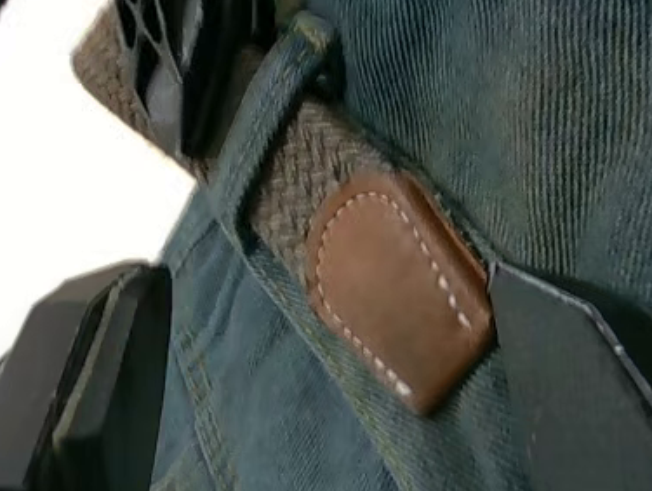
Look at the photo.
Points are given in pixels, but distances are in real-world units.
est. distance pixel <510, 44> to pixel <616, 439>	6.3 centimeters
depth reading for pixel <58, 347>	6.4 centimeters
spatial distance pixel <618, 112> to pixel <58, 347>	7.5 centimeters
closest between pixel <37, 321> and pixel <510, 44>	pixel <37, 321>
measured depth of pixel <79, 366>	6.4 centimeters
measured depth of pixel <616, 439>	6.6 centimeters
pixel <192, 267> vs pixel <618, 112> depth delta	9.9 centimeters
